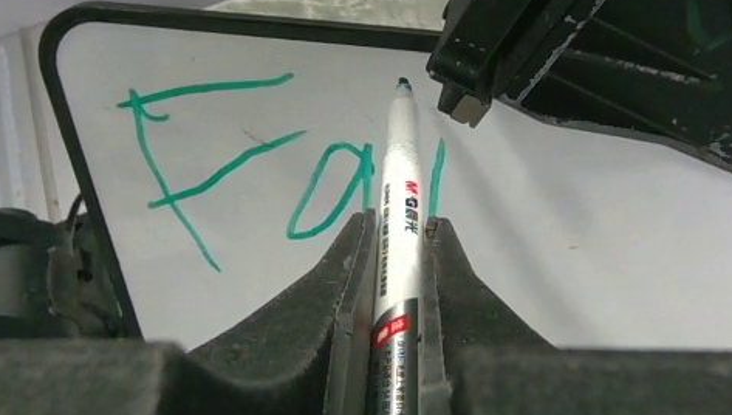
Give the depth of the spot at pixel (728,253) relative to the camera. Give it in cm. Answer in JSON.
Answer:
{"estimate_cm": 20.8}
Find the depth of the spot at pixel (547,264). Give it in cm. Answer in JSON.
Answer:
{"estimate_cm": 22.8}
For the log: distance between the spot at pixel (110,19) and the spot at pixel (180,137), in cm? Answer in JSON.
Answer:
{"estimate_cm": 4.3}
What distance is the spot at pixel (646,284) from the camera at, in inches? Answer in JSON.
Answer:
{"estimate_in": 8.8}
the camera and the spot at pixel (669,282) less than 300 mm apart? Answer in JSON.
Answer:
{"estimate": true}
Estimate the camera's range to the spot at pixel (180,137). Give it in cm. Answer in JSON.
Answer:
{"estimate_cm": 23.0}
